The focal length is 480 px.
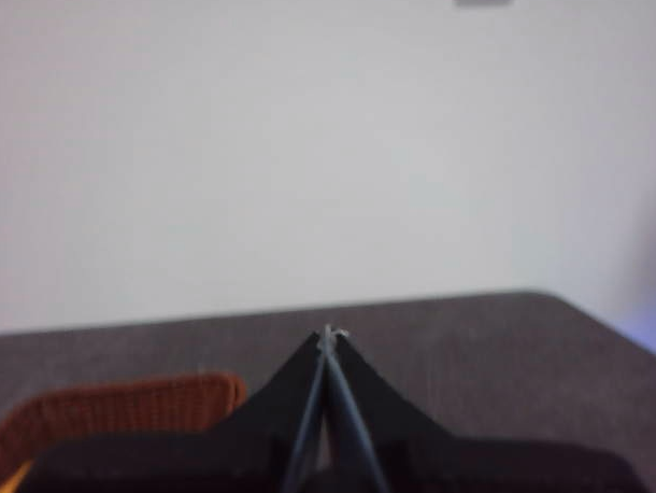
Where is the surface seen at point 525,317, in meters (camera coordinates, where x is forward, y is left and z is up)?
(0.709, -0.289, -0.103)

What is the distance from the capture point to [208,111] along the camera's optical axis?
69.9cm

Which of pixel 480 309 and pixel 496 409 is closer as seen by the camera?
pixel 496 409

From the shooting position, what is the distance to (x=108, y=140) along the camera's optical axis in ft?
2.313

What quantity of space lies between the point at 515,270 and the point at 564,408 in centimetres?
36.5

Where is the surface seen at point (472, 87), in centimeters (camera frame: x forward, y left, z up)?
(70.9, -21.1, 23.1)

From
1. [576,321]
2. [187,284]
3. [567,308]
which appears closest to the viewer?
[576,321]

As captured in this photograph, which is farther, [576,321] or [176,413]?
[576,321]

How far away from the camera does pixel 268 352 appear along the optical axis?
2.138ft

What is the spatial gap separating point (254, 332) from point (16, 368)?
31.9 cm

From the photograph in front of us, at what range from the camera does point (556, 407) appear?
475 mm

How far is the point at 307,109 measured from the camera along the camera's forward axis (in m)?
0.706

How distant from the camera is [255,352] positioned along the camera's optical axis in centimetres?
65.4

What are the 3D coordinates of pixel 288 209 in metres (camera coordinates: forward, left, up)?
(0.750, 0.061, 0.058)

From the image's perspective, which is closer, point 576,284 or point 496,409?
point 496,409

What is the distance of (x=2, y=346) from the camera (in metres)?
0.745

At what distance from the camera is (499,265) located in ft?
2.633

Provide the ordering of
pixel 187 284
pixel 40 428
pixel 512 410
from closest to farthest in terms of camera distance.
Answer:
pixel 40 428
pixel 512 410
pixel 187 284

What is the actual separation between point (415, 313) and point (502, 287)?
0.572ft

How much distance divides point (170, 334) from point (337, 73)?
46.0 cm

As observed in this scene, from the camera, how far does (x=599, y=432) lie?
1.418 ft

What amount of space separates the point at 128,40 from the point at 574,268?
30.18 inches

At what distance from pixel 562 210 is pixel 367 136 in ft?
1.110
